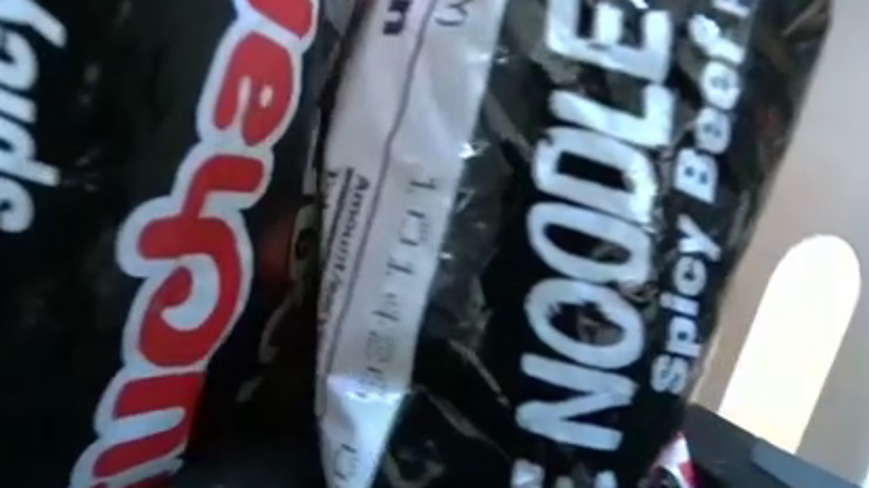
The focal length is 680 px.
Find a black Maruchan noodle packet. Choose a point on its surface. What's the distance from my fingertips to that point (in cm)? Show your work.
Where the fingertips would meet: at (469, 377), depth ≈ 11.0 cm
Black Maruchan noodle packet: at (593, 32), depth ≈ 5.4 cm
Forward = object depth − fingertip depth = 5.4 − 11.0 = -5.6 cm
Right of the fingertips ≈ 0.5 cm
Down from the fingertips ≈ -3.7 cm
Straight-line distance = √(forward² + right² + down²) = √((-5.6)² + 0.5² + (-3.7)²) = 6.7 cm
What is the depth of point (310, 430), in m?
0.076
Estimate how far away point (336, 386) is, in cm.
6.2
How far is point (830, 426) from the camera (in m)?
0.167
